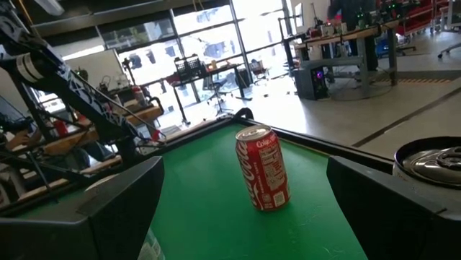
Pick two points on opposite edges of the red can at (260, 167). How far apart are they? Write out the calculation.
Actual size: about 6.0 cm
Endpoints: (242, 173), (283, 162)
Size in pixels = sqrt((283 - 242)^2 + (173 - 162)^2) = 42 px
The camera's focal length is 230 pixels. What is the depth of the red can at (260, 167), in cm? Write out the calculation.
Distance = focal length * actual size / size in pixels = 230 * 6.0 / 42 = 32.9 cm
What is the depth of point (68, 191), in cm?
63.5
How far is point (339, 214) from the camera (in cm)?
30.5
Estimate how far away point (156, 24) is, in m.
4.217
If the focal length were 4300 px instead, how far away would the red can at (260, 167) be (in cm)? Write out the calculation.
Distance = focal length * actual size / size in pixels = 4300 * 6.0 / 42 = 614.3 cm
